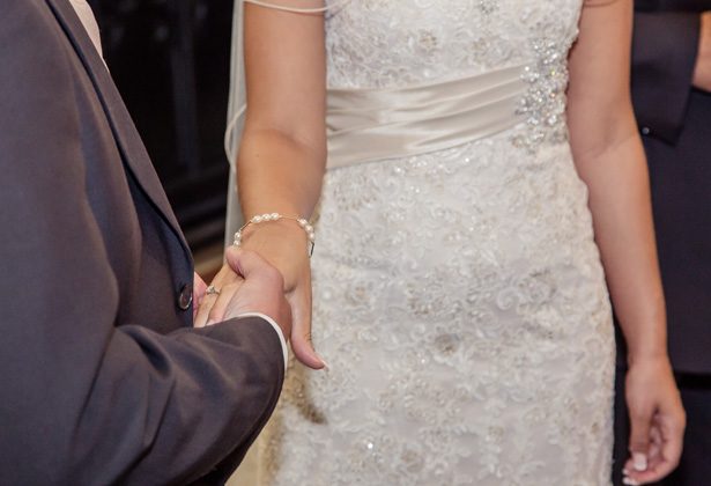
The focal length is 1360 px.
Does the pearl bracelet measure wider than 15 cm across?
No

